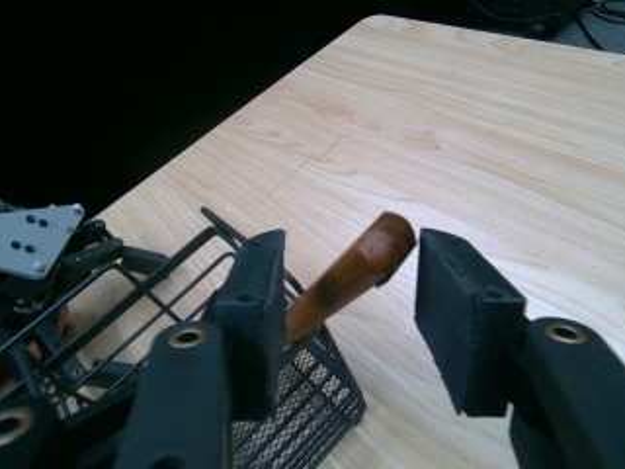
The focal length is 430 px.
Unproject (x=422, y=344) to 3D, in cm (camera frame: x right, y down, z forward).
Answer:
(7.0, 7.0, 26.8)

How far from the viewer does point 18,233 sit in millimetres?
253

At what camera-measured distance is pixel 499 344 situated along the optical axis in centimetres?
7.3

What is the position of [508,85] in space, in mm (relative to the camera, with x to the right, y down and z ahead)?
(187, -143, 401)

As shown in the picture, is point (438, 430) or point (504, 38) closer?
point (438, 430)

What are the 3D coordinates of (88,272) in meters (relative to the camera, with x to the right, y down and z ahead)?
(-0.171, 0.029, 0.326)

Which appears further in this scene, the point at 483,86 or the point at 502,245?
the point at 483,86

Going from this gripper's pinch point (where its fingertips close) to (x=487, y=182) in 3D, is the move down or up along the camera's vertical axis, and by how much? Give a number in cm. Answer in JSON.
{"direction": "up", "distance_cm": 4.8}

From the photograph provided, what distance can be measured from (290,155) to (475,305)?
37.2 cm

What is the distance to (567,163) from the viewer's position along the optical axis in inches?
12.78

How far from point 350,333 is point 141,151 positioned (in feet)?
3.84

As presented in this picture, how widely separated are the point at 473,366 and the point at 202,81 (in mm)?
1358

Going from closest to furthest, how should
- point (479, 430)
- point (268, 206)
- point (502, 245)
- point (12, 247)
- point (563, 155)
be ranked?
point (479, 430) → point (12, 247) → point (502, 245) → point (563, 155) → point (268, 206)

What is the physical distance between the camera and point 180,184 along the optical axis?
1.483ft

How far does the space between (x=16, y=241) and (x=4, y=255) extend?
11 millimetres

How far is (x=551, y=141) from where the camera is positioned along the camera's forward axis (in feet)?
1.12

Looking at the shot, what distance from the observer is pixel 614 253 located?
0.881ft

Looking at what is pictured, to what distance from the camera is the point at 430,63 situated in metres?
0.46

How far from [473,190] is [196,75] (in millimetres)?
1137

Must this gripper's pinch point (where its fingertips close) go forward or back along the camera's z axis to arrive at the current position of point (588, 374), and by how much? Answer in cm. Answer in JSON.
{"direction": "back", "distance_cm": 5.5}

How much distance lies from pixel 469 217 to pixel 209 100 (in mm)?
1182

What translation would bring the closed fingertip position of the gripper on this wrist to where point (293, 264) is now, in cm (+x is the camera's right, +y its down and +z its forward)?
(-2.5, 1.8, 22.7)

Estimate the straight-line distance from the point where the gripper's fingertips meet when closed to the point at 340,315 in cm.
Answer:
19.3

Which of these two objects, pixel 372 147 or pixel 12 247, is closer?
pixel 12 247

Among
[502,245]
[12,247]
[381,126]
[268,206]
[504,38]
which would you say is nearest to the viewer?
[12,247]

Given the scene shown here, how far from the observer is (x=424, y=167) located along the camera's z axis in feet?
1.20

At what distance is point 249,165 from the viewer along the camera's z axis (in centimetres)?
44.0
